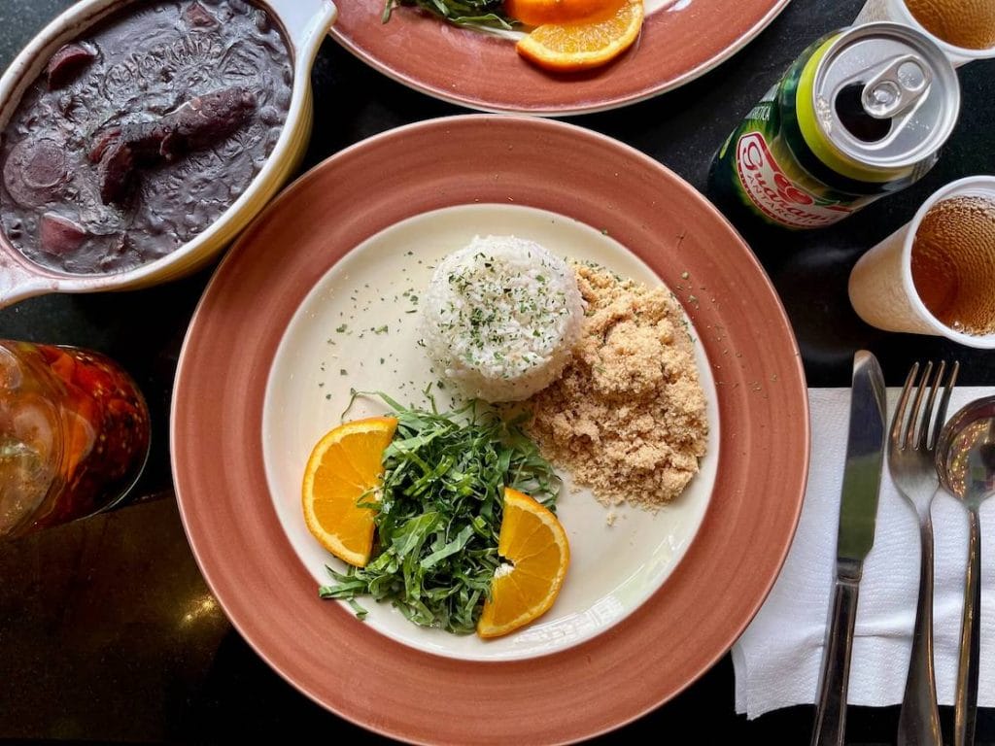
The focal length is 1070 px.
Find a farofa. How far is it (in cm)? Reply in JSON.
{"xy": [625, 397], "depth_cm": 45.8}
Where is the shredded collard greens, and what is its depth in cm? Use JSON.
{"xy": [443, 513], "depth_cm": 46.3}
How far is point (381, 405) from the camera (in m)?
0.484
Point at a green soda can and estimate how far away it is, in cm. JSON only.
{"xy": [840, 128], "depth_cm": 39.3}
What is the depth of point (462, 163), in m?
0.468
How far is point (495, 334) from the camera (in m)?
0.458
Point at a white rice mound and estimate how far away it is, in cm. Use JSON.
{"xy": [501, 318], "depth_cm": 46.1}
